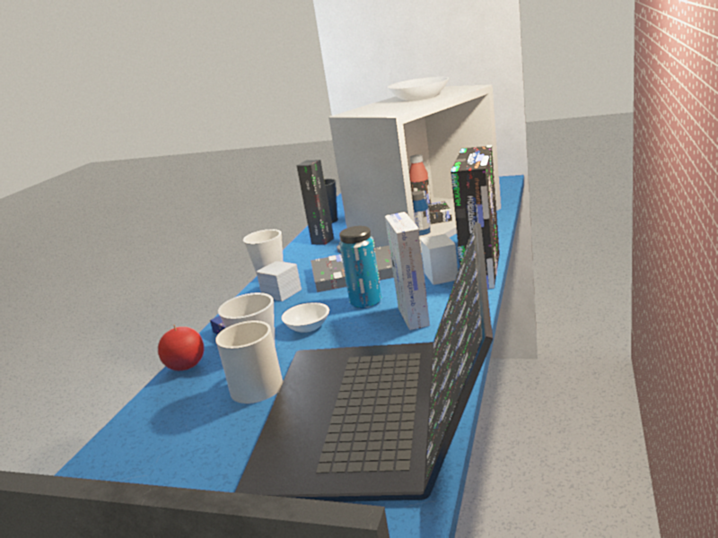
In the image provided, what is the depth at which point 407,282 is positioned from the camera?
1055mm

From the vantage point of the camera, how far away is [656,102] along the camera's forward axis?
49.20 inches

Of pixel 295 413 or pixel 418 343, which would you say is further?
pixel 418 343

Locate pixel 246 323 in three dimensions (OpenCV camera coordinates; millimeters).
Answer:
(-171, 83, 989)

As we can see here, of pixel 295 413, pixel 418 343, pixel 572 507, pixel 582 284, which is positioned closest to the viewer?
pixel 295 413

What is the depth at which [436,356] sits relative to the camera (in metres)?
0.923

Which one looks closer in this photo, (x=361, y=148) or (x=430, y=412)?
(x=430, y=412)

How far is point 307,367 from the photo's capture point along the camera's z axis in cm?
100.1

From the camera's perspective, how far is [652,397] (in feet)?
4.716

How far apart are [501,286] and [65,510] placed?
0.876m

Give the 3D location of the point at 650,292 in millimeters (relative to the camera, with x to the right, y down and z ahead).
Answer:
(644, 53, 1437)

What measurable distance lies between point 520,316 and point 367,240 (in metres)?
1.023

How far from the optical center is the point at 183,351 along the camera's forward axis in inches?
40.91

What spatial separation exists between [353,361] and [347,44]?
1147mm

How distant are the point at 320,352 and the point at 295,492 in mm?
319

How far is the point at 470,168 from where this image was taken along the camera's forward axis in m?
1.115

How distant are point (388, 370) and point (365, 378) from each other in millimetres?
36

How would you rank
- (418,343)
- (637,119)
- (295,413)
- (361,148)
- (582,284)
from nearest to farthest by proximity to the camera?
(295,413), (418,343), (361,148), (637,119), (582,284)

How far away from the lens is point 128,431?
931 mm

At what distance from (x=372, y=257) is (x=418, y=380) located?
0.305 meters

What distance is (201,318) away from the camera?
9.006 feet

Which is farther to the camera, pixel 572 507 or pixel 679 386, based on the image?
pixel 572 507

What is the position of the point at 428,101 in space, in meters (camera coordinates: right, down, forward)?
(0.150, -0.361, 1.400)
